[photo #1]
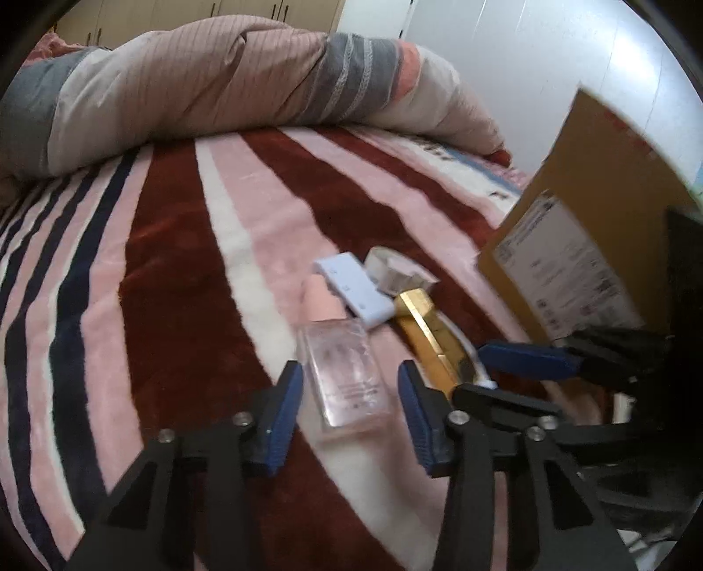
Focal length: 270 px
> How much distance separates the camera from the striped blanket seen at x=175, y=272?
14.8 centimeters.
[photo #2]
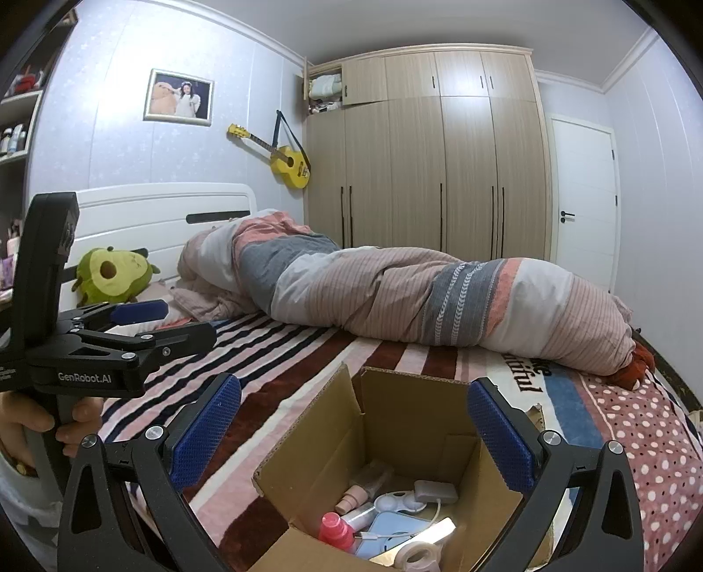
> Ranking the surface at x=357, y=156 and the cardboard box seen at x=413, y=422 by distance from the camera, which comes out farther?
My answer is the surface at x=357, y=156.
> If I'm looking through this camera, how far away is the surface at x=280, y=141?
It's about 194.8 centimeters away.
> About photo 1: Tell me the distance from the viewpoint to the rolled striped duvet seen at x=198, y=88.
26.1 centimeters, roughly.
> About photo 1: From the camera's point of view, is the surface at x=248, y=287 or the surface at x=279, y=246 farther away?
The surface at x=279, y=246 lies farther out.
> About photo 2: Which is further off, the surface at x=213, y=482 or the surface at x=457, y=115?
The surface at x=457, y=115 is further.
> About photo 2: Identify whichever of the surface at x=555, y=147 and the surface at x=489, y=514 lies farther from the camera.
The surface at x=555, y=147 is deeper.
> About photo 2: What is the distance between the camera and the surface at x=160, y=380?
Its depth is about 51.0 centimeters.
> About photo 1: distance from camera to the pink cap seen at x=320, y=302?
About 14.3 centimeters.
